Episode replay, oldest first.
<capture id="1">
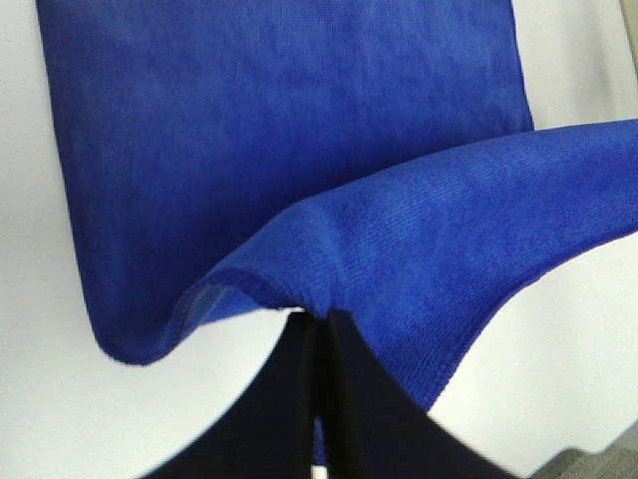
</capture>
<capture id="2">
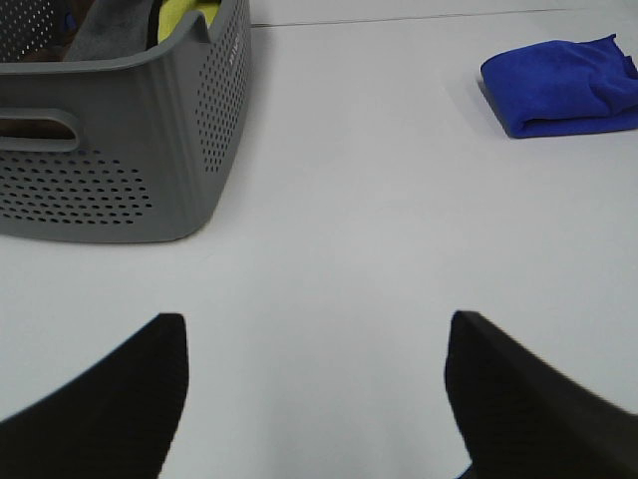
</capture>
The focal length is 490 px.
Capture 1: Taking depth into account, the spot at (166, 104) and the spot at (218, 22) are 2.1 in apart.
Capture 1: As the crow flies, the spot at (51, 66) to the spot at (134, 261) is 3.5 in.
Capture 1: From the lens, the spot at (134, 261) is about 8.4 in away.
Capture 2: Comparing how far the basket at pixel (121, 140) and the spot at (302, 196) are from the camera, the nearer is the basket at pixel (121, 140).
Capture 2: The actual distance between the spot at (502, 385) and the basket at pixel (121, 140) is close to 12.4 in.
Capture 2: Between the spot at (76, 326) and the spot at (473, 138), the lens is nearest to the spot at (76, 326).
